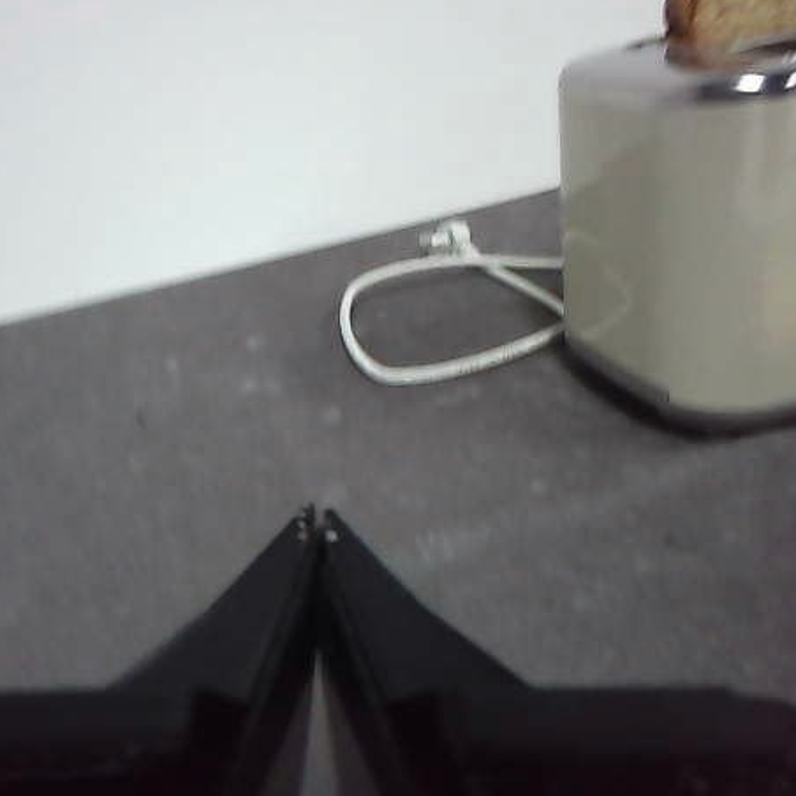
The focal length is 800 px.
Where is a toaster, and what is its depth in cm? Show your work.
Location: (717, 235)
Opposite edges: (712, 72), (718, 427)
Span in pixels = √((718 - 712)² + (427 - 72)²) = 355 px
Physical span ≈ 16.7 cm
Depth = focal length · physical span / span in pixels = 800 · 16.7 / 355 = 37.6 cm
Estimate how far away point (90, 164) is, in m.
0.72
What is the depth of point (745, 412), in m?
0.39
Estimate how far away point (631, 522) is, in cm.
36.5
